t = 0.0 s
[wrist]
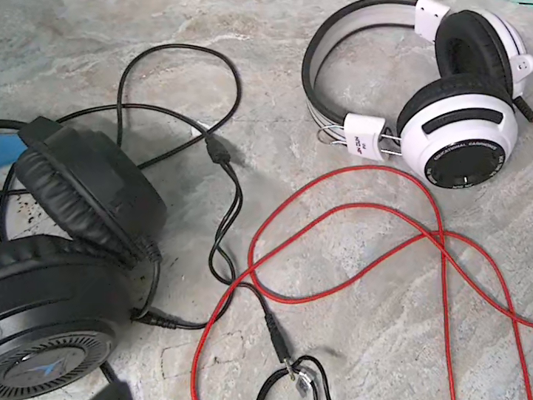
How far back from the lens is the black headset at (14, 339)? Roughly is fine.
about 12 inches

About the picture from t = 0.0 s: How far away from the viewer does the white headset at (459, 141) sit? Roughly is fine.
about 14 inches

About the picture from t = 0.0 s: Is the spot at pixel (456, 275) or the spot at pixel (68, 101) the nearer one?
the spot at pixel (456, 275)

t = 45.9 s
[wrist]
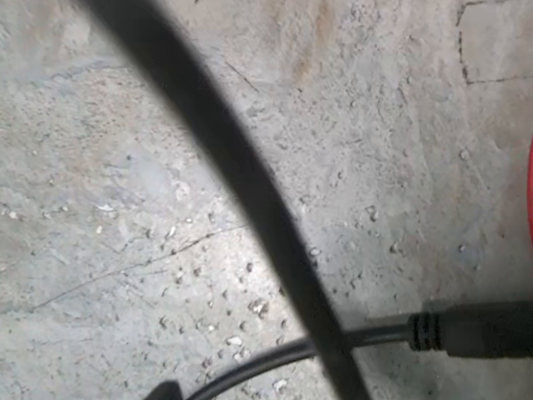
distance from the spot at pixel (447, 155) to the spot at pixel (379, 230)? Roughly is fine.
about 1 inch

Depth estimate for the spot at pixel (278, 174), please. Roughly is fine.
about 5 inches

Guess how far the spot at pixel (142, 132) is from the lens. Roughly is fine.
about 6 inches

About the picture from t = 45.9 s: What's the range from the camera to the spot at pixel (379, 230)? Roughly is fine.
about 5 inches

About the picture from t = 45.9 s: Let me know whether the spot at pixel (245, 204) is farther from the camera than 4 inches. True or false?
true

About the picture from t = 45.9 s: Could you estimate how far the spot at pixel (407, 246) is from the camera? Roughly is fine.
about 5 inches

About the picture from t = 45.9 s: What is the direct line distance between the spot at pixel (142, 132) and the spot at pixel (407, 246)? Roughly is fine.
about 3 inches

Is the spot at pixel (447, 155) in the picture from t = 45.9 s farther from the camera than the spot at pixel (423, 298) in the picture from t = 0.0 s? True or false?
false

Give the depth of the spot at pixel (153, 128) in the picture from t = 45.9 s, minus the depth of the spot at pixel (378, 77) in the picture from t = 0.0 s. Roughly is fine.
-13 inches

